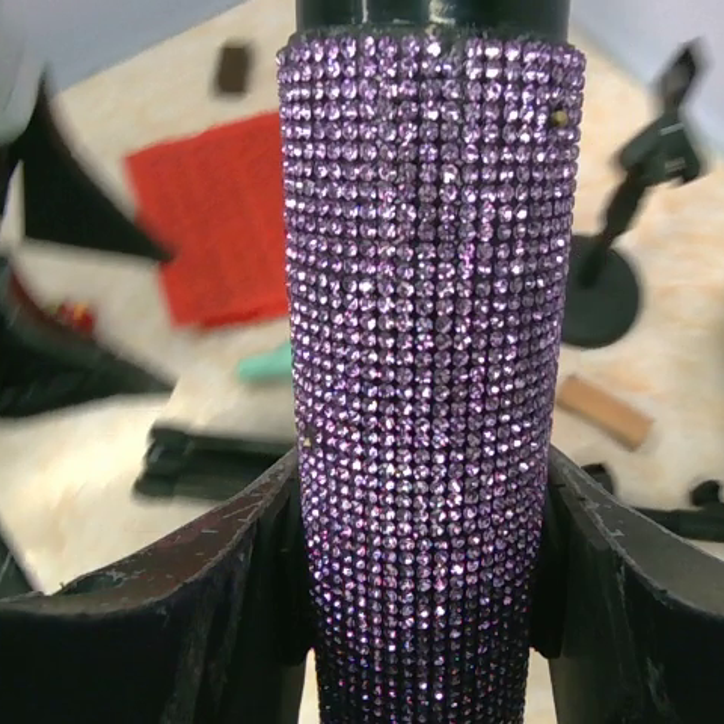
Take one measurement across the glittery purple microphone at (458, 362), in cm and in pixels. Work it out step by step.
True size: about 3.8 cm
Opposite edges: (294, 362), (557, 362)
Apparent size = 557 - 294 = 263 px
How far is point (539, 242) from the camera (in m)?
0.087
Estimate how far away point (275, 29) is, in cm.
68.1
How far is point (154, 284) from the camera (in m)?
0.562
